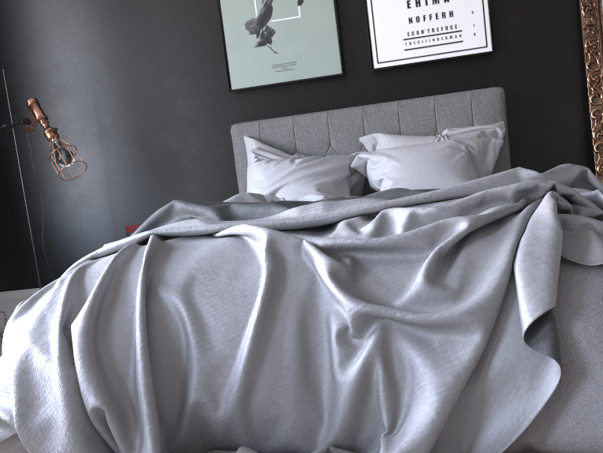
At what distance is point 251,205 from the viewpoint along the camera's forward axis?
2680mm

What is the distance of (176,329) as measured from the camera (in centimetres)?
208

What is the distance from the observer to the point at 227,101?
192 inches

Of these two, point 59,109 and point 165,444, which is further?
point 59,109

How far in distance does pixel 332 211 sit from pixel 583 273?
0.91 m

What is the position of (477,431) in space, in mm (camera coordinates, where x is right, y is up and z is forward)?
(469, -545, 1820)

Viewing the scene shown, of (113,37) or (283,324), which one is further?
(113,37)

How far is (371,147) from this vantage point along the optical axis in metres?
4.48

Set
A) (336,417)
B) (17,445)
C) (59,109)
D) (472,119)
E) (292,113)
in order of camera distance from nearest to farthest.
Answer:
(336,417) → (17,445) → (472,119) → (292,113) → (59,109)

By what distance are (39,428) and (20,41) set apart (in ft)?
12.8

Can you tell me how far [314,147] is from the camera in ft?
15.1

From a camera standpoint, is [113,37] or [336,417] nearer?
[336,417]

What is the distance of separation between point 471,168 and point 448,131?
1.68ft

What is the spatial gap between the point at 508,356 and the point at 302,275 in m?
0.64

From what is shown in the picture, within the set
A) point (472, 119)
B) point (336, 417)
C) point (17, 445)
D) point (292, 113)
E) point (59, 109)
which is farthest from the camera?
point (59, 109)

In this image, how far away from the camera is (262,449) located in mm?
1972

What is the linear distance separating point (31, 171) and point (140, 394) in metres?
3.70

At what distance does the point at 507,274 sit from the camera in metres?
1.88

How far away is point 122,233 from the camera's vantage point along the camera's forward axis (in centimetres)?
509

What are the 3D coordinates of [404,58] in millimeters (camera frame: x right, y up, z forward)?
(670, 1088, 4583)

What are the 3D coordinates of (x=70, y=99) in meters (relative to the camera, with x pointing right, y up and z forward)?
(-1.64, 0.90, 5.09)

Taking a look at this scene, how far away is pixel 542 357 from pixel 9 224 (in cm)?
447

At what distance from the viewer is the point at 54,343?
2.06 meters
